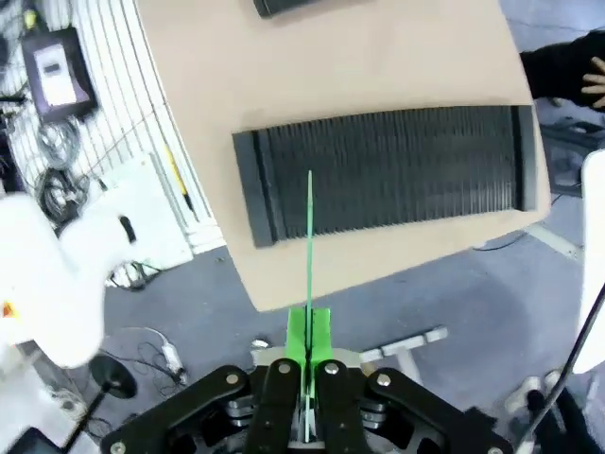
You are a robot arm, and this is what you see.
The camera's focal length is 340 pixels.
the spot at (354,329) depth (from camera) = 165cm.
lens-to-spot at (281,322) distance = 165cm.
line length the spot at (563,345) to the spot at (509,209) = 195cm.
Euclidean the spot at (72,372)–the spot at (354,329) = 194cm.
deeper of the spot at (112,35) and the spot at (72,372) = The spot at (72,372).
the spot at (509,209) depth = 51cm.
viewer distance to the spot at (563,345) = 167cm.
